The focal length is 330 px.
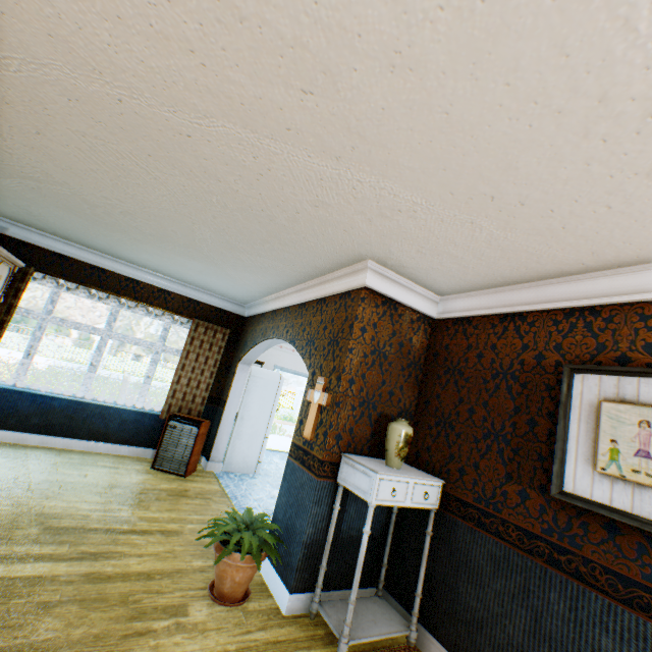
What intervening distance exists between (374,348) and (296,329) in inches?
54.6

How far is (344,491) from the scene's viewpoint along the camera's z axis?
3111 millimetres

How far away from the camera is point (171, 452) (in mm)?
5418

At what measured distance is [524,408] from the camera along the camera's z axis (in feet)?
8.74

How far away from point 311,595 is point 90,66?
4.09 metres

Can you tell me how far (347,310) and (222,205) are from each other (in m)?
1.56

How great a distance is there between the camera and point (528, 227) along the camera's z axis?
2125mm

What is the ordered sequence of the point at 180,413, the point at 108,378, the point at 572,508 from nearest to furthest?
the point at 572,508
the point at 180,413
the point at 108,378

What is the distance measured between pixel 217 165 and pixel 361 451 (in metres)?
2.79

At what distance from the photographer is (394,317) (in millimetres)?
3541

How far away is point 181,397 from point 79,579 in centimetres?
362

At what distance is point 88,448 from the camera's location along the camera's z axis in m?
5.39

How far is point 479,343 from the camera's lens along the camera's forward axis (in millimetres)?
3199

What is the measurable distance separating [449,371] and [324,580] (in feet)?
7.51

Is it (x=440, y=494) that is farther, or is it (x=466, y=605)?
(x=440, y=494)

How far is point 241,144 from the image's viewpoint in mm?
2029

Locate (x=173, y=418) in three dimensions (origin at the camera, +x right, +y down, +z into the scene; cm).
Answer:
(-261, 158, 559)

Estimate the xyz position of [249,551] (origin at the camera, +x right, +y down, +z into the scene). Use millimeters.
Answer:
(-637, 1868, 2699)

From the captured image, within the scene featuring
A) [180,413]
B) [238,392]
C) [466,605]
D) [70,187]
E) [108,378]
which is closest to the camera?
[466,605]

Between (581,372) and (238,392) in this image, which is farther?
(238,392)

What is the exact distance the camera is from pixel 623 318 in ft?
7.53

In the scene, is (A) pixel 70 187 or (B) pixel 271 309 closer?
(A) pixel 70 187

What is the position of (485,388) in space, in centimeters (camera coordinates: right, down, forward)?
(147, 58, 300)
